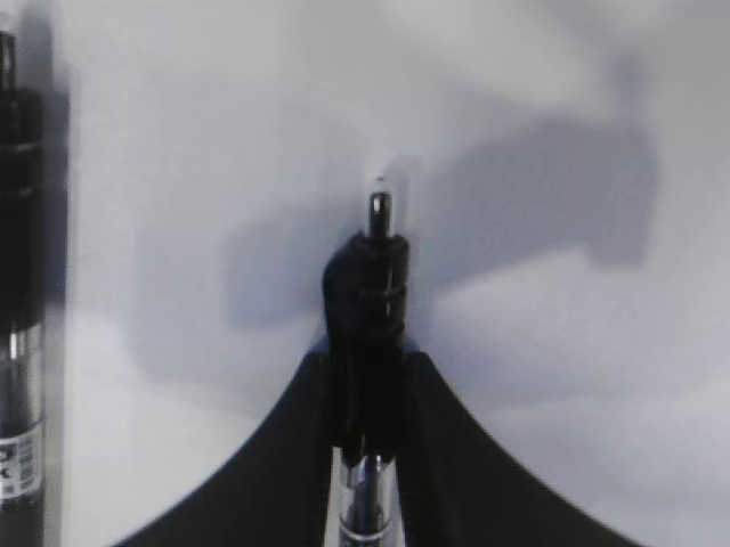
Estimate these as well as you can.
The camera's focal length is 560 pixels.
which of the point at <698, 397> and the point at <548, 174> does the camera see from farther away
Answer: The point at <698, 397>, I'd say.
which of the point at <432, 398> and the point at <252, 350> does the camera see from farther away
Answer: The point at <252, 350>, I'd say.
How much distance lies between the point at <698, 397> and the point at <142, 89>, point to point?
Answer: roughly 0.131 m
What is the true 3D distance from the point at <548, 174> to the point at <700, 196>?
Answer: Best guess: 0.031 m.
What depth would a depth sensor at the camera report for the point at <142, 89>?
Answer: Maybe 0.097 m.
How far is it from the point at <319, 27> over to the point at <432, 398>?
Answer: Close to 0.065 m.
